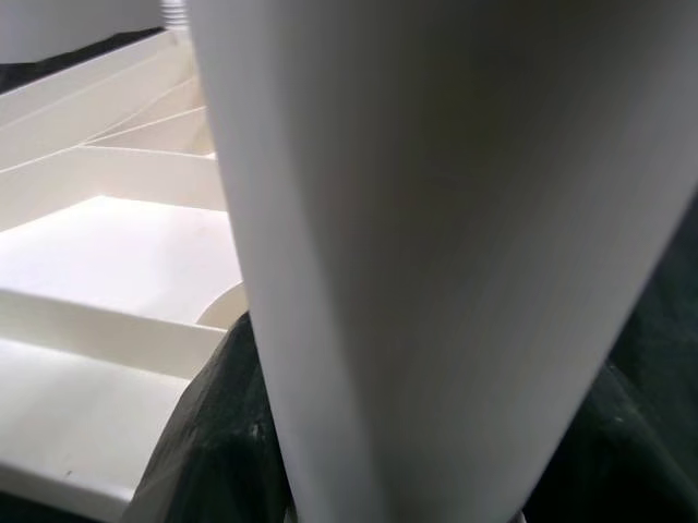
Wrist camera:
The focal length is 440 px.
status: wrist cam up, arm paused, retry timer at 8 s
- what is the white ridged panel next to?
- the big pale tapered piece
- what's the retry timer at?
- 8 s
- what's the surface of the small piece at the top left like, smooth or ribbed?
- ribbed
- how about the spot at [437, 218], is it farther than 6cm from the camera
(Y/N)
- N
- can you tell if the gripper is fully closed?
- Not for certain, the big pale piece up close blocks most of the view.
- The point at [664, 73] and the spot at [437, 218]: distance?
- The spot at [437, 218] lies at a distance from the point at [664, 73] of about 2.5cm.
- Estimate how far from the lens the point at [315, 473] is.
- The point at [315, 473] lies at roughly 6.2cm from the camera.
